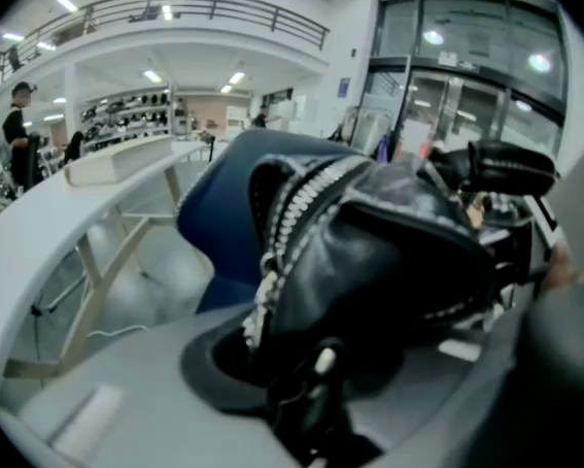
**Question:** Which is further into the scene, the point at (297, 118) or the point at (362, 100)?
**Answer:** The point at (297, 118)

**Question:** Which is further into the scene, the point at (392, 115) or the point at (156, 277)?
**Answer:** The point at (392, 115)

**Question:** Which is further into the scene, the point at (345, 87) or the point at (261, 107)?
**Answer:** The point at (261, 107)

**Question:** How far is the point at (181, 286) from where the picture was taken, in metres?
**Answer:** 0.80 metres

**Question:** How much distance lies between the point at (181, 286) and the point at (261, 107), point to point, in metres?
**Answer:** 5.64 metres

**Question:** How far from the point at (392, 115) is the point at (156, 277), in metres?
**Answer:** 3.60 metres

